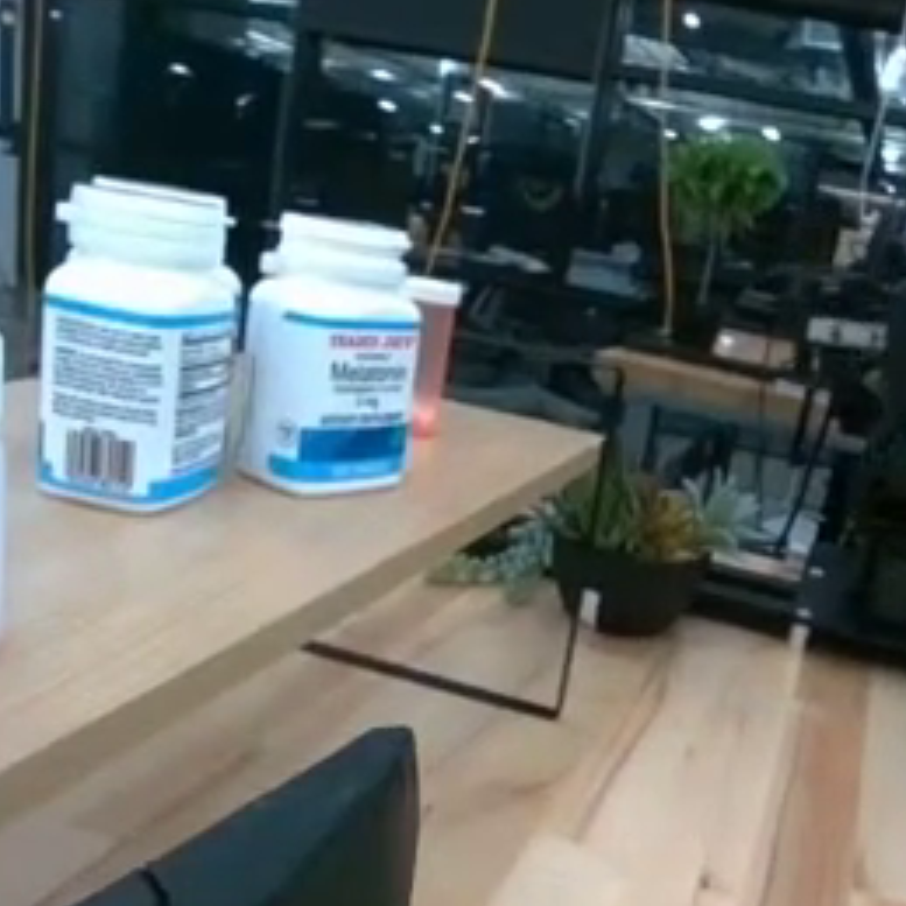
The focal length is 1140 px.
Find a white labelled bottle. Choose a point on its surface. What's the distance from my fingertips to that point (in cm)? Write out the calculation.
Where the fingertips would meet: at (697, 777), depth ≈ 11.0 cm
White labelled bottle: at (327, 309), depth ≈ 33.9 cm
Ahead = object depth - fingertip depth = 33.9 - 11.0 = 22.9 cm
Right of the fingertips ≈ -8.9 cm
Down from the fingertips ≈ -10.0 cm
Distance = sqrt(ahead^2 + right^2 + down^2) = sqrt(22.9^2 + (-8.9)^2 + (-10.0)^2) = 26.5 cm
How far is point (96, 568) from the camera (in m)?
0.265
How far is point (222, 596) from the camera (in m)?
0.264
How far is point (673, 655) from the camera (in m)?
0.689
